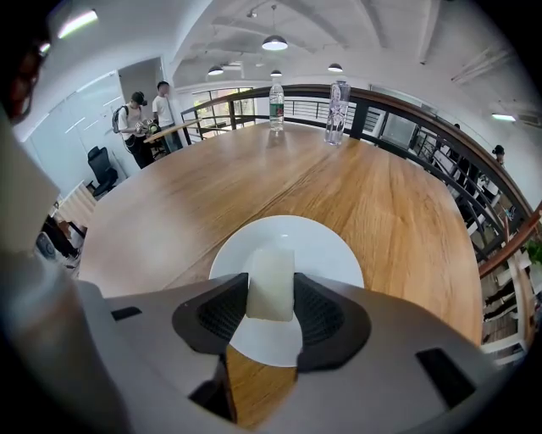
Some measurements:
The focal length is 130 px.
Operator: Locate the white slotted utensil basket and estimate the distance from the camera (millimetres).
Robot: I'd need a view that shows the white slotted utensil basket, and this one doesn't.
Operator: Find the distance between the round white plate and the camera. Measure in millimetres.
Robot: 135 millimeters, roughly.
